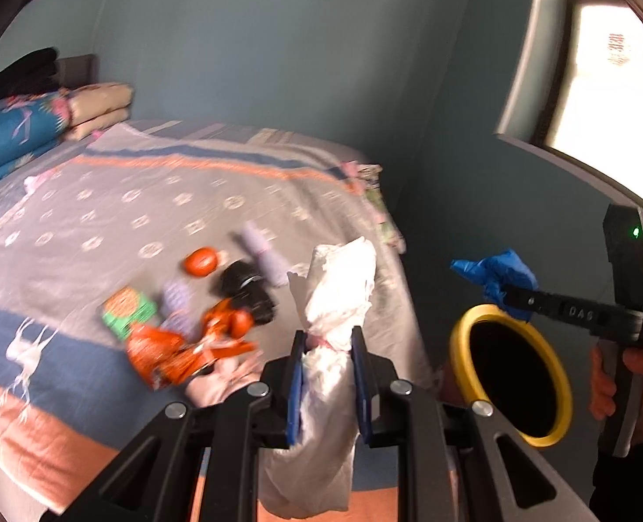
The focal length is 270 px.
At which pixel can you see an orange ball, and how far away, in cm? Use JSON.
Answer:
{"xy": [200, 261], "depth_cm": 40.8}

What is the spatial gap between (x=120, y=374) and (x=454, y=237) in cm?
112.1

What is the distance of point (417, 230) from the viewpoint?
4.554ft

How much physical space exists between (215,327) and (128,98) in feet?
6.753

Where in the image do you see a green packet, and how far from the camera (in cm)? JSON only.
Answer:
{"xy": [127, 311], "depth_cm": 28.1}

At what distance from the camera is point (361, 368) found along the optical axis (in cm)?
9.4

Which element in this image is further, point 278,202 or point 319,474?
point 278,202

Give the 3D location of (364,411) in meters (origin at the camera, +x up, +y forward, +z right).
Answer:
(-0.049, 0.077, 0.014)

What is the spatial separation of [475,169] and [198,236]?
39.77 inches

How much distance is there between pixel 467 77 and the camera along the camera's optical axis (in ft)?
3.292

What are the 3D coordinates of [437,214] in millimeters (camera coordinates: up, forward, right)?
(226, 1184, 550)

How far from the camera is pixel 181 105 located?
4.780ft

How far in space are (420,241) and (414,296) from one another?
0.938 ft

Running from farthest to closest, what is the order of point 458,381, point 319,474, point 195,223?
point 195,223 → point 458,381 → point 319,474

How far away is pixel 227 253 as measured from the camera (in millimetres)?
477

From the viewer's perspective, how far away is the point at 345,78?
1368 mm

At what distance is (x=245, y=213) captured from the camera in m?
0.577

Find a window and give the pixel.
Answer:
[607, 83]

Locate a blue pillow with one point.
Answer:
(15, 136)

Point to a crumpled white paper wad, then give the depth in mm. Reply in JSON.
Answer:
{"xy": [340, 289], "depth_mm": 131}

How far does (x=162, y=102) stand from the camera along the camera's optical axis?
4.677 ft

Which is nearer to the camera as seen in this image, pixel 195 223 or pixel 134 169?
pixel 195 223

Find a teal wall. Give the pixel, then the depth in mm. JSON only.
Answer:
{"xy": [283, 61], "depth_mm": 1317}
